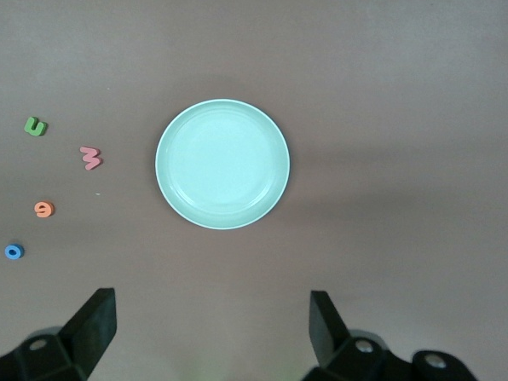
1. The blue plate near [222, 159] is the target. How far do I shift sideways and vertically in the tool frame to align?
0.8 cm left, then 4.7 cm up
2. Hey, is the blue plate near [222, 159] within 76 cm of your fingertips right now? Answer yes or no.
yes
